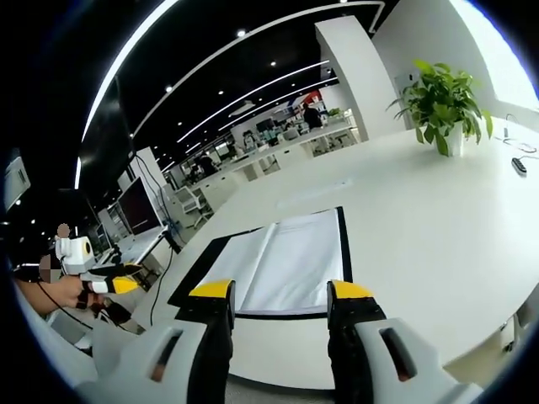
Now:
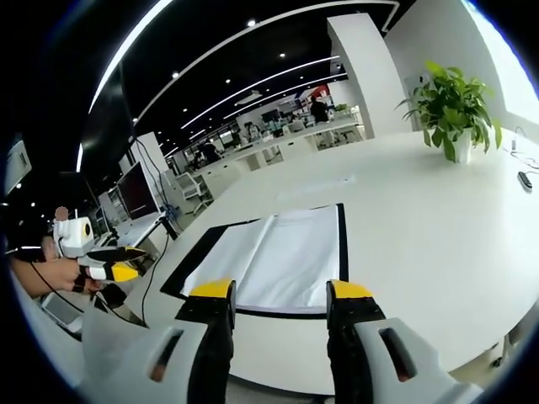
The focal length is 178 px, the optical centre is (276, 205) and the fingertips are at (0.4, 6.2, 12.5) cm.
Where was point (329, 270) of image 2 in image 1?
[332, 271]
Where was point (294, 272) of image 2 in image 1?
[298, 276]
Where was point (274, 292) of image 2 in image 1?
[281, 296]
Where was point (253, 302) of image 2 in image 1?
[262, 307]
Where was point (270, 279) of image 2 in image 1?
[276, 285]
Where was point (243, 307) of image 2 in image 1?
[252, 312]
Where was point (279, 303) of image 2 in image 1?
[286, 305]
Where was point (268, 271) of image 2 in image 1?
[273, 277]
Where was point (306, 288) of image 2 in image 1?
[312, 289]
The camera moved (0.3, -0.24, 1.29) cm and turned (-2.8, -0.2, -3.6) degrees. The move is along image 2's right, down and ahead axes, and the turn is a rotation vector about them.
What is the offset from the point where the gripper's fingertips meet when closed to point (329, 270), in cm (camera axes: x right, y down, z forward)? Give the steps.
In image 1: (332, 271)
Lens distortion: small
Without the rotation = (332, 271) rotated by (2.8, 0.2, 3.6) degrees = (328, 265)
Shift in y = 265 - 270 = -5 px, too small to triangulate
Depth ≈ 27.4 cm
Right of the camera ≈ 8.8 cm
Down from the camera ≈ 10.7 cm
Offset = (right, down, depth) - fingertips = (8.8, 10.7, 27.4) - (0.4, 6.2, 12.5) = (8.4, 4.5, 14.9) cm
Between the fingers? no
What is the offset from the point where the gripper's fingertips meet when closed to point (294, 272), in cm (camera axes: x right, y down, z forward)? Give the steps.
In image 1: (298, 276)
Lens distortion: small
Without the rotation = (298, 276) rotated by (2.8, 0.2, 3.6) degrees = (294, 267)
Shift in y = 267 - 272 = -5 px, too small to triangulate
Depth ≈ 30.1 cm
Right of the camera ≈ 3.2 cm
Down from the camera ≈ 11.8 cm
Offset = (right, down, depth) - fingertips = (3.2, 11.8, 30.1) - (0.4, 6.2, 12.5) = (2.8, 5.6, 17.6) cm
Between the fingers? no
